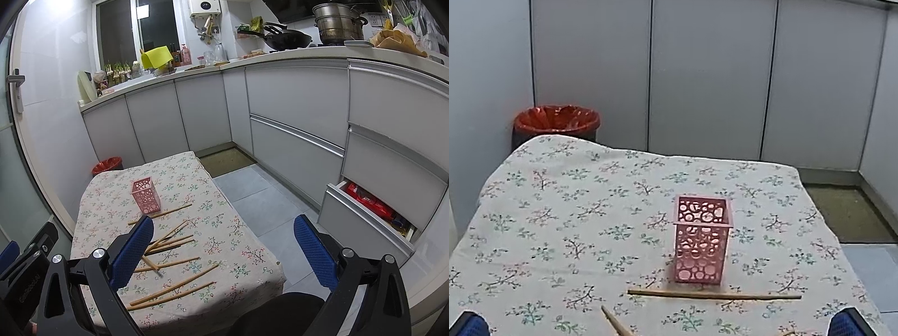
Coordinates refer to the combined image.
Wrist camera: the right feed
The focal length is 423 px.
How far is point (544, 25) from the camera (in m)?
1.24
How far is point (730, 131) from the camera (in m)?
1.41
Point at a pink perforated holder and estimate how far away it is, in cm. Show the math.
Location: (700, 248)
Edge pixels: (697, 285), (705, 197)
Size in the image = sqrt((705 - 697)^2 + (285 - 197)^2) = 88 px
Physical size: about 12.4 cm
Distance from the camera = focal length * physical size / size in the image = 423 * 12.4 / 88 = 59.6 cm
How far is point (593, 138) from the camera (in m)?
1.21
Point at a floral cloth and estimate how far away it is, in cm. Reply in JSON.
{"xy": [545, 240], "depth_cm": 64.1}
